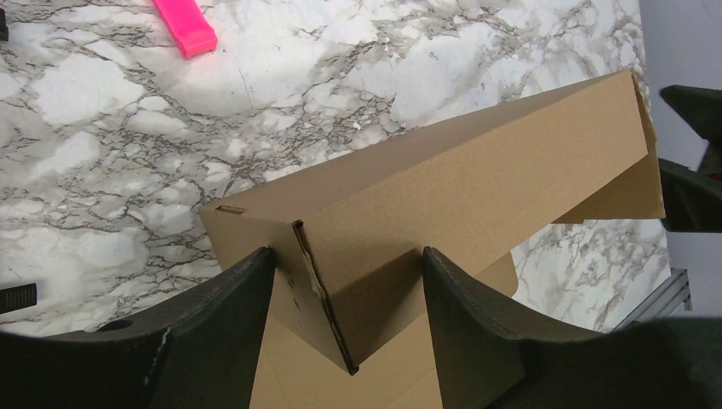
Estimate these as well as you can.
If the two vertical halves of the frame changed places, would the pink block at [191, 31] be found to the right of the centre line?
Answer:
yes
To turn away from the pink block at [191, 31], should the wrist camera pan left or right?
Answer:
right
